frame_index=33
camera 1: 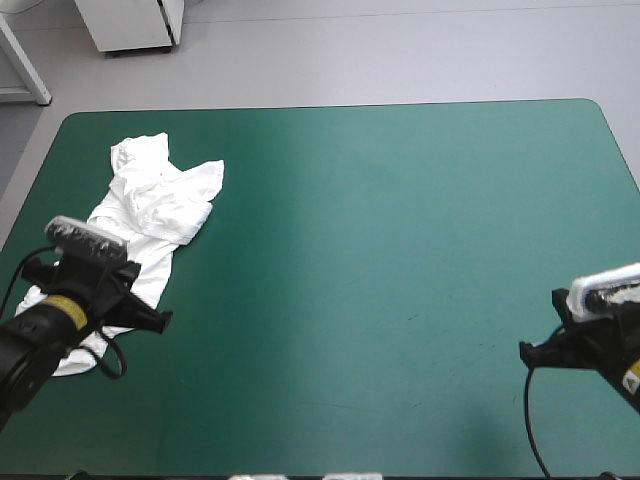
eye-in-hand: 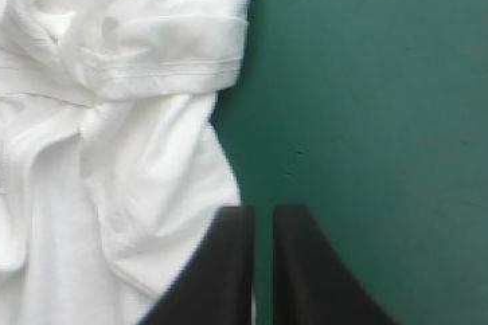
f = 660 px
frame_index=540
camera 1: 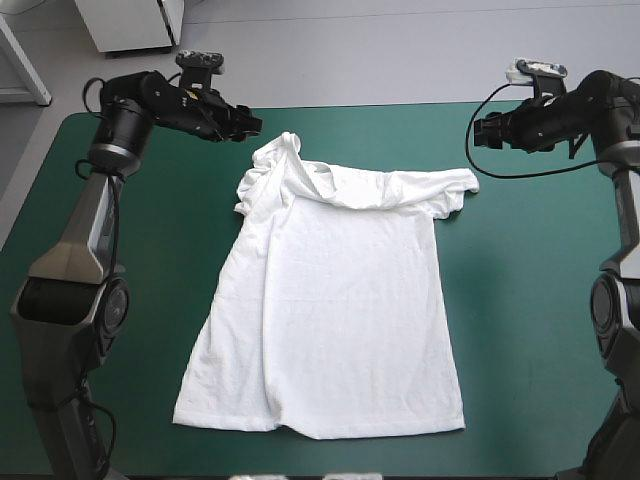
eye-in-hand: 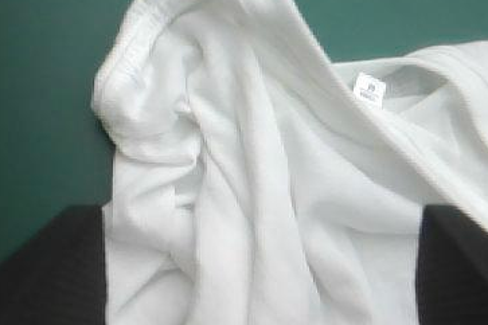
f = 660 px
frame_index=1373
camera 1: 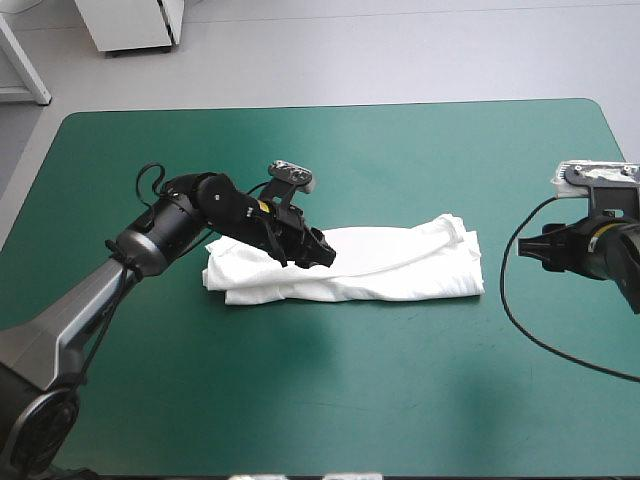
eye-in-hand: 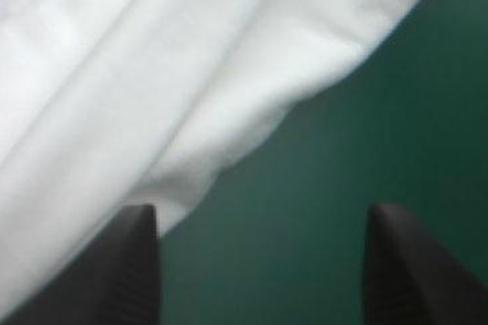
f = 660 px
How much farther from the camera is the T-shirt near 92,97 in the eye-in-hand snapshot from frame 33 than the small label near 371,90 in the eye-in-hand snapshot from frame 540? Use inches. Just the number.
3.4
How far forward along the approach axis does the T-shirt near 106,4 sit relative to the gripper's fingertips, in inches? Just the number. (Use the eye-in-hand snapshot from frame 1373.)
5.6
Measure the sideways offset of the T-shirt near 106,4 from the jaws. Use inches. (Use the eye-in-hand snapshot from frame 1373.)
2.3 left
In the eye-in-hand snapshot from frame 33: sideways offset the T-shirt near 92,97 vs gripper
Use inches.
4.1 left
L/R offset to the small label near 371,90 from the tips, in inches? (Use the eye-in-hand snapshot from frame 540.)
2.1 right
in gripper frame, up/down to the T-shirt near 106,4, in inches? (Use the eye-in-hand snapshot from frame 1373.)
0.4 up
